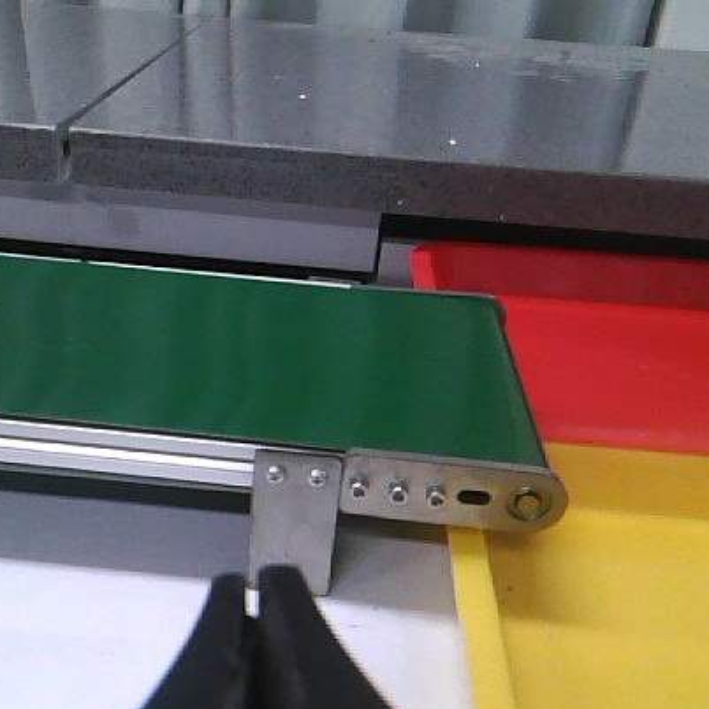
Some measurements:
The gap between the jaw tips and the green conveyor belt at (335,368) is about 265 millimeters.
Compared with the jaws, the yellow tray at (644,632) is off to the right.
The approach depth from the fingertips to the yellow tray at (644,632) is about 192 millimeters.
